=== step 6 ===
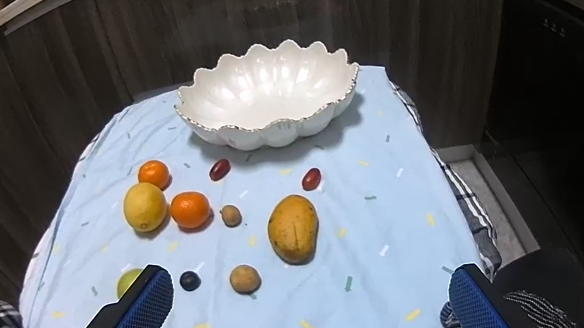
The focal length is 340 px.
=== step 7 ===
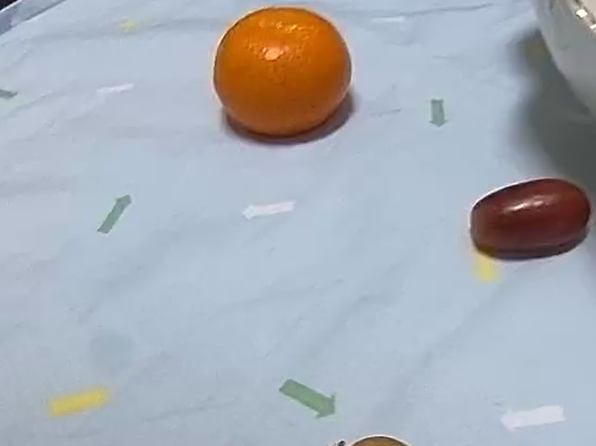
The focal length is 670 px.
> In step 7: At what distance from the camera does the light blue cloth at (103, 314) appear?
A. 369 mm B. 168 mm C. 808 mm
B. 168 mm
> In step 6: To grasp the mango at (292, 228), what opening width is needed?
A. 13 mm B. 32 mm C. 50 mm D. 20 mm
C. 50 mm
